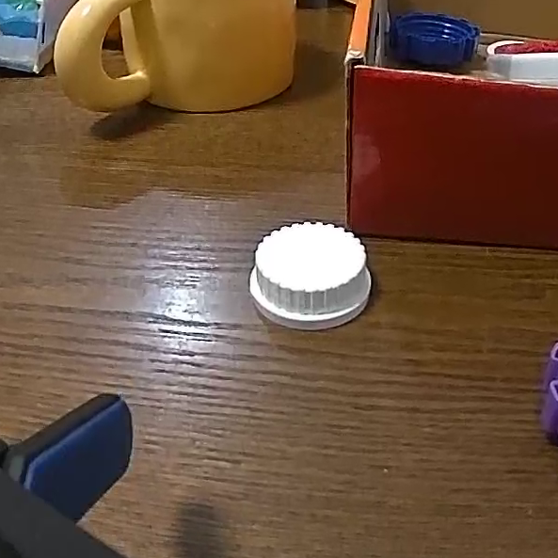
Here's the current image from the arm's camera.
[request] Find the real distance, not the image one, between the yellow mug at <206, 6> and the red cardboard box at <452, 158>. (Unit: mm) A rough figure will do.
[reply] 152mm
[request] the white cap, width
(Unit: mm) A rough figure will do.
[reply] 40mm
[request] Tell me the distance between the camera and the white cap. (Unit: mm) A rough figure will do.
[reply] 224mm
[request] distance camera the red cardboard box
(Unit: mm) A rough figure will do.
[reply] 245mm
